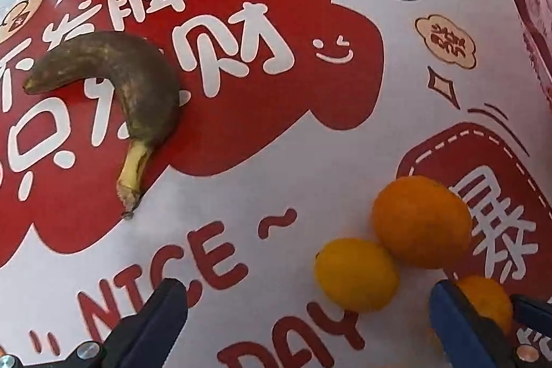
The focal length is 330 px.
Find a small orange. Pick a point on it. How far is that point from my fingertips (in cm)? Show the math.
Where the fingertips would meet: pixel (303, 280), depth ≈ 13.1 cm
Small orange: pixel (356, 273), depth ≈ 12.8 cm
Forward = object depth - fingertip depth = 12.8 - 13.1 = -0.3 cm
Right of the fingertips ≈ 2.1 cm
Down from the fingertips ≈ -0.3 cm
Straight-line distance = √(forward² + right² + down²) = √((-0.3)² + 2.1² + (-0.3)²) = 2.1 cm
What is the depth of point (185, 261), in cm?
14.9
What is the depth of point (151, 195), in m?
0.158
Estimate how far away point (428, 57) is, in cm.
20.4
